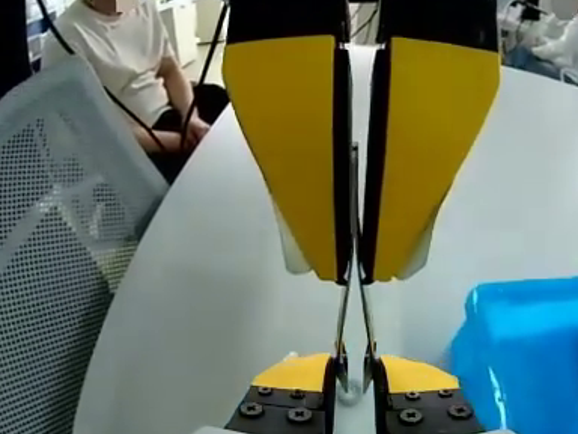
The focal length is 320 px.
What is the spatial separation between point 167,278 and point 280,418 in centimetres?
16.6

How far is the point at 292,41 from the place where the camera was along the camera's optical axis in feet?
0.162

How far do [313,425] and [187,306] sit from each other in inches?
5.87

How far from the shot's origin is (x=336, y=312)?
18.3 cm

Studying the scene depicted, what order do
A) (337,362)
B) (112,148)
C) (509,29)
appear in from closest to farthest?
(337,362) → (112,148) → (509,29)

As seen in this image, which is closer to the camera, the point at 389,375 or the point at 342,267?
the point at 342,267

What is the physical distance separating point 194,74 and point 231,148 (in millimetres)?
2937

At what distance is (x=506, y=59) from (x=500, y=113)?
1.896 metres

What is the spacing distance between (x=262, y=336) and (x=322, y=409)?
10.9 centimetres

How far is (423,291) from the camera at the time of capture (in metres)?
0.185

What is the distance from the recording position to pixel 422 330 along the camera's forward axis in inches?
6.55

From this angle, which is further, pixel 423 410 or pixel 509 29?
pixel 509 29

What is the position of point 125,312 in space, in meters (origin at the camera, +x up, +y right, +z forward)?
(-0.064, -0.116, 0.194)

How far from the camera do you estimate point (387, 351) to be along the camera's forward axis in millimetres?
161

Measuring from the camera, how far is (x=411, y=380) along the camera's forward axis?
80mm

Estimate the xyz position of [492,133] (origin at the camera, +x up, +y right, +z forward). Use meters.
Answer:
(0.105, 0.244, 0.321)

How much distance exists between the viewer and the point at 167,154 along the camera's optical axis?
2.508 feet

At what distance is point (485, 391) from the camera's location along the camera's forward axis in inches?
3.98

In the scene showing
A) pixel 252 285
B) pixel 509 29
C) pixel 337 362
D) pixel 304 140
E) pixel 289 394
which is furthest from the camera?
pixel 509 29

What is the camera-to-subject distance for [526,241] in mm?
201

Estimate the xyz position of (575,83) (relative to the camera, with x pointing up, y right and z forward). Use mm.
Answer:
(812, 1626, 1175)

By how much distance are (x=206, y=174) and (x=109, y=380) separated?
0.200 meters
